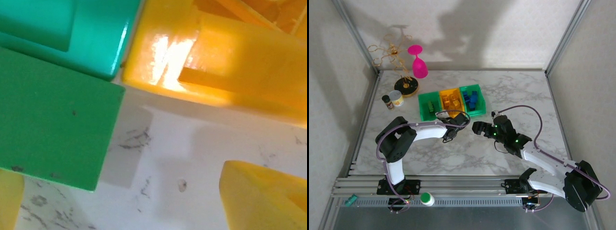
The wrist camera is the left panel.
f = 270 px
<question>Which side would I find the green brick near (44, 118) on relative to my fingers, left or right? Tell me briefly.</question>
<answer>To line up with the green brick near (44, 118), the gripper must shift left.</answer>
